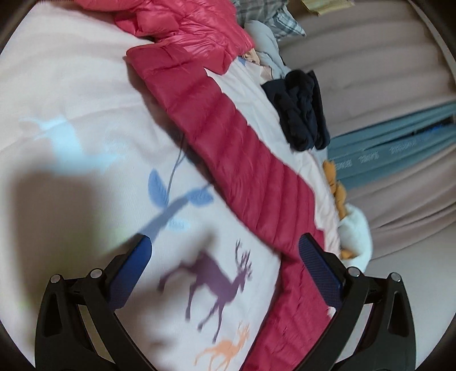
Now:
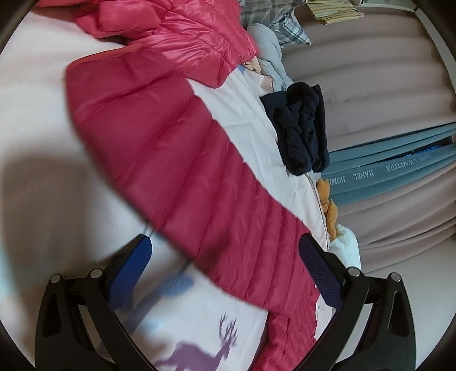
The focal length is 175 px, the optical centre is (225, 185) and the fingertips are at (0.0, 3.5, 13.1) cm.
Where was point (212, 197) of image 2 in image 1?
[226, 135]
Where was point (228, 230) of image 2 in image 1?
[239, 163]
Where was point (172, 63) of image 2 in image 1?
[190, 54]
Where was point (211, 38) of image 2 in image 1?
[216, 36]
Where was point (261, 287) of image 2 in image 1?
[270, 222]
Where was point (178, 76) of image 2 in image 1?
[196, 62]
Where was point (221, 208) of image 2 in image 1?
[232, 144]
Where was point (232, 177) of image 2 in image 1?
[239, 128]
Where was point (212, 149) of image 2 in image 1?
[223, 108]
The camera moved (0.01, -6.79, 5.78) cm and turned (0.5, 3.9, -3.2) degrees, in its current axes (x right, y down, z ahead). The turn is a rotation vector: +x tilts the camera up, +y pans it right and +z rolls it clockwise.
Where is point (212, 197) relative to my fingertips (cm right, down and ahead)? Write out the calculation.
Match in image 1: (226, 135)
Lens distortion: small
Without the rotation = (226, 135) rotated by (-0.5, -3.9, 3.2) degrees = (217, 136)
Shift in y = 136 − 197 = -61 px
Pixels from centre = 136 − 185 = -49 px
Depth = (focal length × move down − pixels from centre × move ahead) ÷ shift = (175 × (-6.79) − (-49) × 5.78) ÷ (-61) = (-1188.25 − (-283.22)) ÷ (-61) = -905.03 ÷ (-61) = 14.8 cm
Right of the camera = (x − centre x) × depth ÷ focal length = (212 − 225) × 14.8 ÷ 175 = -1.1 cm
Down from the camera = (y − centre y) × depth ÷ focal length = (197 − 185) × 14.8 ÷ 175 = 1.0 cm
From the fingertips = (right, down, depth) − fingertips = (-1.1, 1.0, 14.8) − (0.0, 3.5, 13.1) = (-1.1, -2.5, 1.7) cm
Would the fingertips close on that exact spot? no
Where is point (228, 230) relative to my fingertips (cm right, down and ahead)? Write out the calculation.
Match in image 1: (239, 163)
Lens distortion: small
Without the rotation = (239, 163) rotated by (-0.5, -3.9, 3.2) degrees = (228, 165)
Shift in y = 165 − 230 = -65 px
Pixels from centre = 165 − 185 = -20 px
Depth = (focal length × move down − pixels from centre × move ahead) ÷ shift = (175 × (-6.79) − (-20) × 5.78) ÷ (-65) = (-1188.25 − (-115.6)) ÷ (-65) = -1072.65 ÷ (-65) = 16.5 cm
Right of the camera ≈ 0.3 cm
Down from the camera ≈ 4.4 cm
From the fingertips = (right, down, depth) − fingertips = (0.3, 4.4, 16.5) − (0.0, 3.5, 13.1) = (0.3, 0.9, 3.4) cm
Would the fingertips close on that exact spot? no
